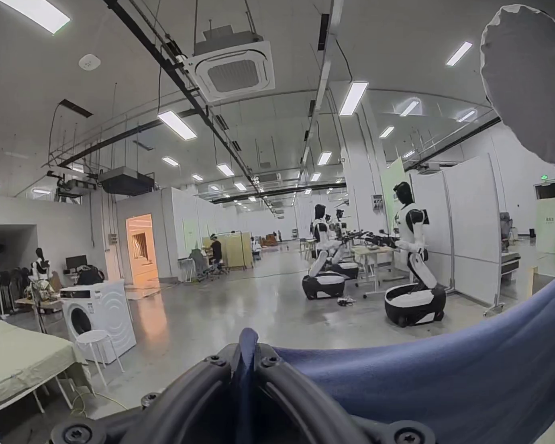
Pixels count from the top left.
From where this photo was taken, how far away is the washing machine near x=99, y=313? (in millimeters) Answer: roughly 1658 millimeters
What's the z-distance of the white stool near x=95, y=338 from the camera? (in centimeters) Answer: roughly 134.5 centimeters
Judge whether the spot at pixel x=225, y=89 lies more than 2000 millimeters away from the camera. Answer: yes
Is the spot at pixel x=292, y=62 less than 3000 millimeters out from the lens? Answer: no
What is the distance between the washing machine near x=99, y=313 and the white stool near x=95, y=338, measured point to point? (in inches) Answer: roughly 15.1 inches
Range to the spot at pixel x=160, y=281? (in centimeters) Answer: roughly 671.4 centimeters
